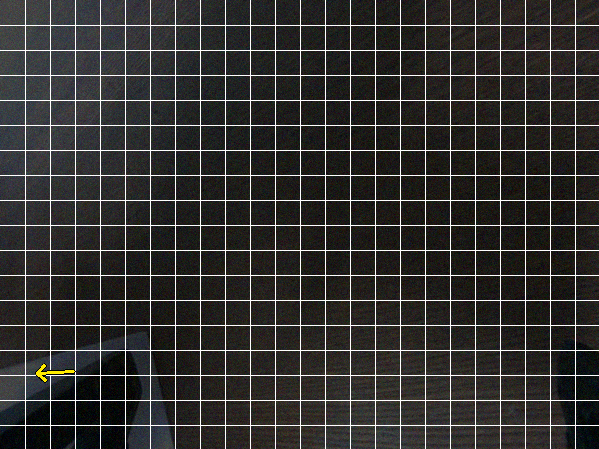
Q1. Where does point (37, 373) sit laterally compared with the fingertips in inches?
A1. 6.0 inches left

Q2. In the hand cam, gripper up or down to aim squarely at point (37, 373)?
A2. down

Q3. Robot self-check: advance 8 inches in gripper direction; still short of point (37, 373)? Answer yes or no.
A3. no

